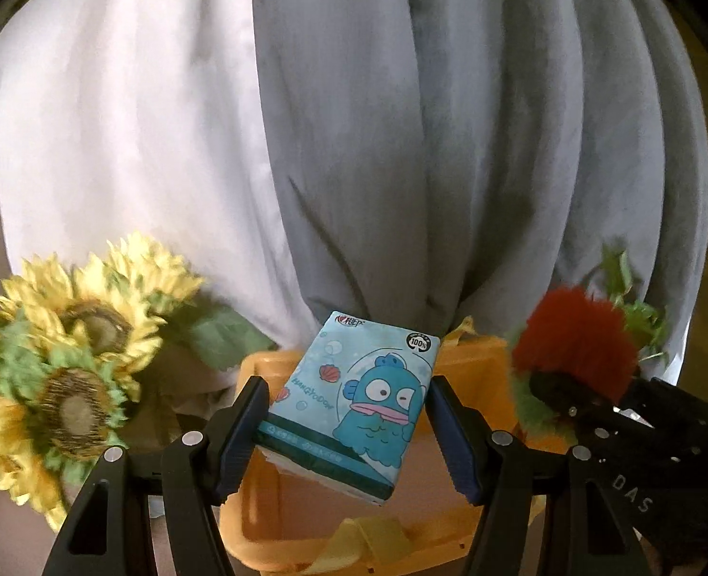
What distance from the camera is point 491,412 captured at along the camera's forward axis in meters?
0.298

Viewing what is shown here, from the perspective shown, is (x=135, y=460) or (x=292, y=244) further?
(x=292, y=244)

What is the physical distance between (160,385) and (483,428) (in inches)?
9.21

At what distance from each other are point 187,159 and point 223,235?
7.6cm

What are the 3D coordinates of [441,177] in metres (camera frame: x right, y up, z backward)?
(0.083, 0.106, -0.258)

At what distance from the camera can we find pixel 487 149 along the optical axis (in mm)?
301

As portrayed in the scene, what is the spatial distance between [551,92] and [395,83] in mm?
165

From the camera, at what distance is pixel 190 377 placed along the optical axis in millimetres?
309

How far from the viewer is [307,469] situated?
0.266 feet

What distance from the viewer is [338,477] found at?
7.9 cm

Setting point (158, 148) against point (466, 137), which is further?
point (466, 137)

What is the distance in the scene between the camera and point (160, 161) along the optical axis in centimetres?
19.8

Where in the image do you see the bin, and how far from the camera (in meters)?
(479, 367), 0.304 meters

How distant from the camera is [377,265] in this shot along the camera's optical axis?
0.287 metres

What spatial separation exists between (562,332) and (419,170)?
0.176 metres

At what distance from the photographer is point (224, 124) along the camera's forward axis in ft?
0.716

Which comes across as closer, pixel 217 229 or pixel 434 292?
pixel 217 229

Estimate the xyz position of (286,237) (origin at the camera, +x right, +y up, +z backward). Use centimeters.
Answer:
(-7.8, 5.9, -33.5)
